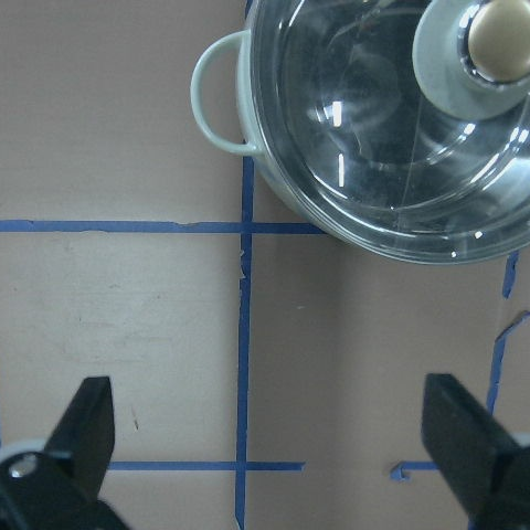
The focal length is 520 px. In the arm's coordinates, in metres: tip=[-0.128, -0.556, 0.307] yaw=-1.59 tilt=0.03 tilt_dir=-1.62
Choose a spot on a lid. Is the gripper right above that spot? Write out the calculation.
Lid: at (415, 120)
Spot straight below the gripper: (241, 236)
Offset right in the image: about 0.130 m
Offset up in the image: about 0.094 m
Image right, in the arm's axes = (cos(yaw), sin(yaw)) = (cos(-1.59), sin(-1.59)) = (-0.019, -1.000)
Image up, in the arm's axes = (-sin(yaw), cos(yaw)) = (1.000, -0.019)
Move = offset right * image right + offset up * image up = 0.130 * (-0.019, -1.000) + 0.094 * (1.000, -0.019) = (0.092, -0.132) m
New position = tip + move = (-0.128, -0.556) + (0.092, -0.132) = (-0.036, -0.688) m
Length of the move = sqrt(0.092^2 + (-0.132)^2) = 0.161 m
Lined up (within 0.02 m)? 0.161 >= 0.02, so no
